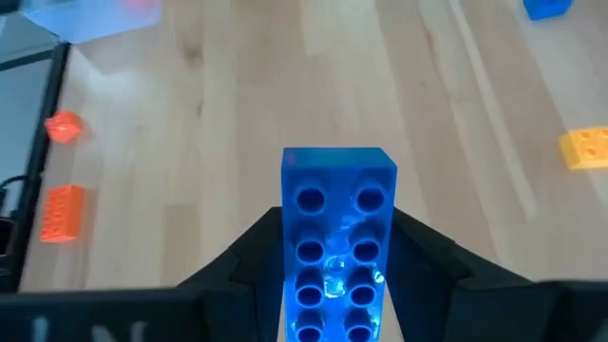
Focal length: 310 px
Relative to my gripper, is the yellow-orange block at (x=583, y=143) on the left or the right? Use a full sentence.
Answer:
In this image, the yellow-orange block at (x=583, y=143) sits on the gripper's right.
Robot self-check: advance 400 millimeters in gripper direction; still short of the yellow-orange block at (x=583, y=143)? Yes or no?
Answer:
No.
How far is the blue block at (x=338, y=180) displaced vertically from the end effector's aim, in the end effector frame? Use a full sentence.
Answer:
From the hand camera's perspective, the blue block at (x=338, y=180) is offset from the gripper centerline by 22 millimeters up.
